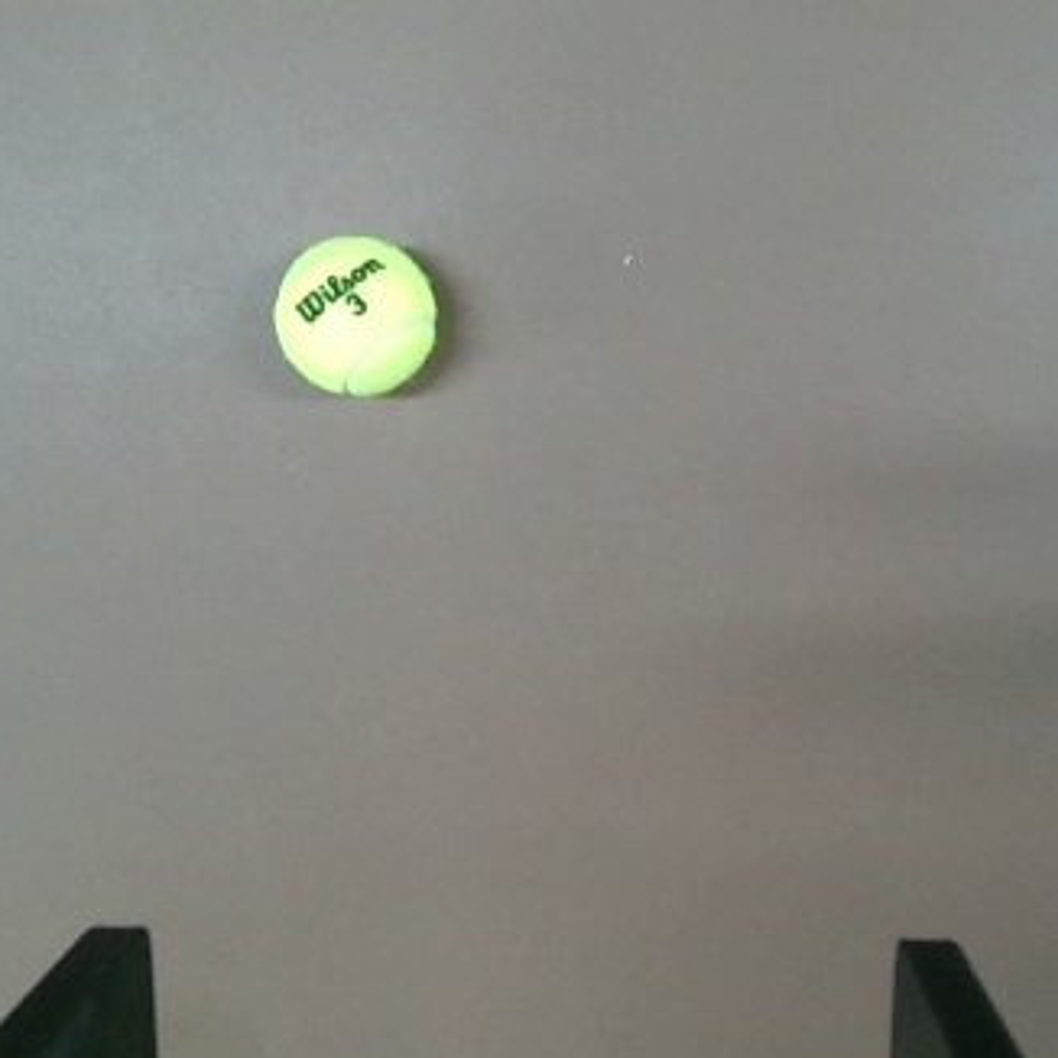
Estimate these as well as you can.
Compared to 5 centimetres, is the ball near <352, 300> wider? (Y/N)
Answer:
Y.
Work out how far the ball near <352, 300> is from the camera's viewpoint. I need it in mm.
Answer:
517 millimetres.
